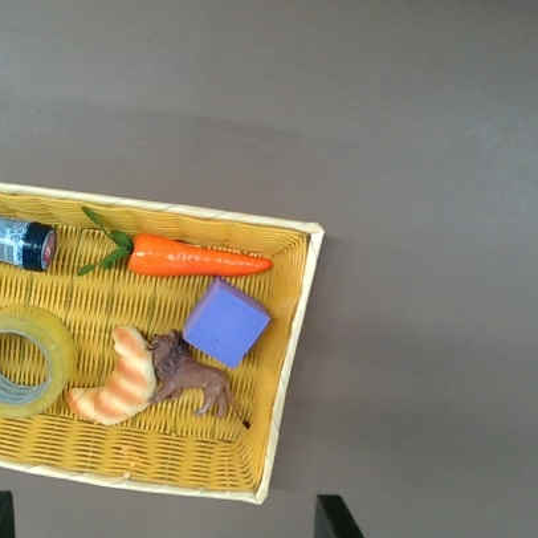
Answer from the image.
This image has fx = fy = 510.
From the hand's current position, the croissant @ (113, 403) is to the left.
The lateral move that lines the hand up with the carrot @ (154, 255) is three centimetres left.
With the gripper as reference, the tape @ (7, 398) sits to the left.
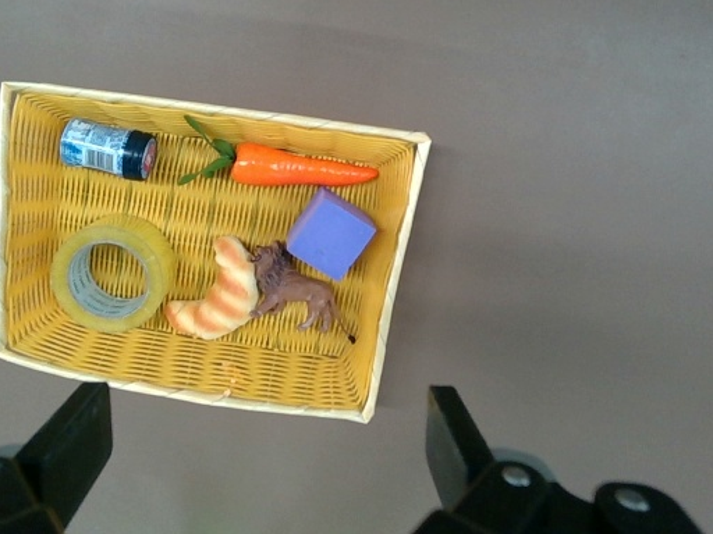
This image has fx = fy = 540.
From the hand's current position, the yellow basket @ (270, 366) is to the left.
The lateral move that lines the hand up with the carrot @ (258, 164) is four centimetres left.
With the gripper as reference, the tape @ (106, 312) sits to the left.
